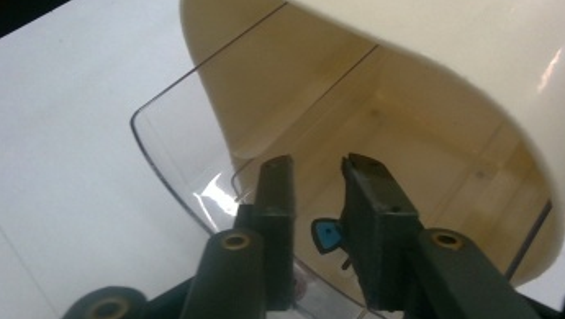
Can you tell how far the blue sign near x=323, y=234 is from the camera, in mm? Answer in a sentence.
Relative to the camera, the blue sign near x=323, y=234 sits at a depth of 146 millimetres.
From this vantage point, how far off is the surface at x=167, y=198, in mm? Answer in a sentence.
In camera coordinates, the surface at x=167, y=198 has a depth of 292 millimetres.
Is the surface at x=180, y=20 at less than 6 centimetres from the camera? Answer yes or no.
No.
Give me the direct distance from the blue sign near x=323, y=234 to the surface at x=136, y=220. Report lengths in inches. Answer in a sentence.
Taking depth into account, the blue sign near x=323, y=234 and the surface at x=136, y=220 are 7.6 inches apart.
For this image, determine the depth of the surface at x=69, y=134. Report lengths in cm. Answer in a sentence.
The surface at x=69, y=134 is at a depth of 33.9 centimetres.
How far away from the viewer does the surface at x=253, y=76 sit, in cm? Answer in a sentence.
The surface at x=253, y=76 sits 16.1 centimetres from the camera.
